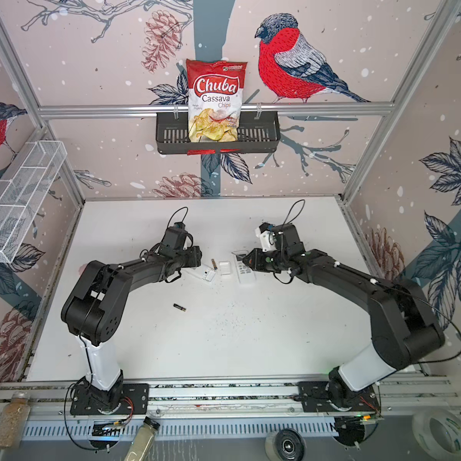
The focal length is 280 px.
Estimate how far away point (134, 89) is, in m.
0.93
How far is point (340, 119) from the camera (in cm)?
100.7
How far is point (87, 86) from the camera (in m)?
0.92
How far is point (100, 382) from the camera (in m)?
0.61
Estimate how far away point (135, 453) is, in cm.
64.1
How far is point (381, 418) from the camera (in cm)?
70.3
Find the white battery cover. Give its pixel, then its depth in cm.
(224, 267), 101.3 cm
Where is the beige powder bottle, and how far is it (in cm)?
(141, 446), 65.0 cm
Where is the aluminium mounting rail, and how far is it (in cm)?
(228, 398), 75.6 cm
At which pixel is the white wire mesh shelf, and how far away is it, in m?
(13, 205), 0.785 m
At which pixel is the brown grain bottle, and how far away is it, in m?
(7, 434), 0.665 m
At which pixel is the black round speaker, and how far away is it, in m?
(282, 444), 0.595 m
